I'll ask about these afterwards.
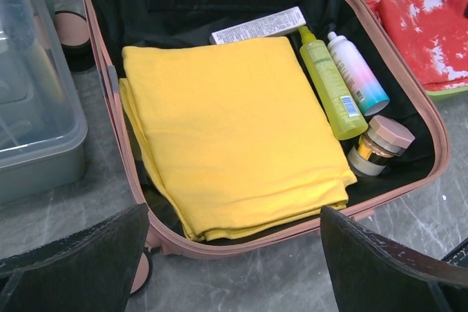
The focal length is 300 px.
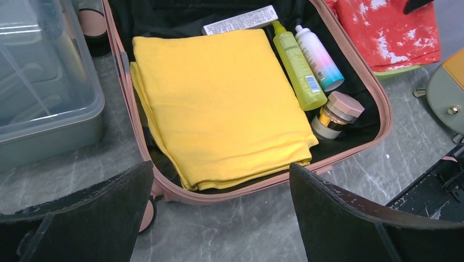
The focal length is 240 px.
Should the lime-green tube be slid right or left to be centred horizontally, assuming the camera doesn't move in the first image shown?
left
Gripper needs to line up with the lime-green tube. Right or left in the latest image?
right
